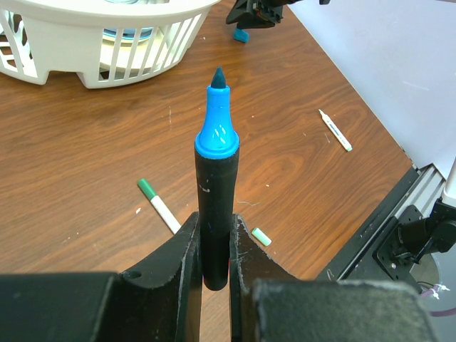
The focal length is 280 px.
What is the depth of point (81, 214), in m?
0.329
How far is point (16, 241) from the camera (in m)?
0.291
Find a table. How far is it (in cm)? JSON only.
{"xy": [79, 149], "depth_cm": 35.9}
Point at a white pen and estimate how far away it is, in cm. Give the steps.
Location: (334, 130)
Edge pixels: (319, 109), (350, 150)
Size in the image = sqrt((350 - 319)^2 + (150 - 109)^2) = 51 px
Physical size: about 11.4 cm
Depth = focal length * physical size / size in the image = 280 * 11.4 / 51 = 62.6 cm
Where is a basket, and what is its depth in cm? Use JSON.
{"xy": [114, 15], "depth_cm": 28.0}
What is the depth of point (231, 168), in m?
0.099
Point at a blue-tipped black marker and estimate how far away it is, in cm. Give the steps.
Location: (216, 182)
Edge pixels: (197, 179), (236, 179)
Size in the image = 236 - 197 = 39 px
Physical size: about 1.4 cm
Depth = focal length * physical size / size in the image = 280 * 1.4 / 39 = 10.1 cm
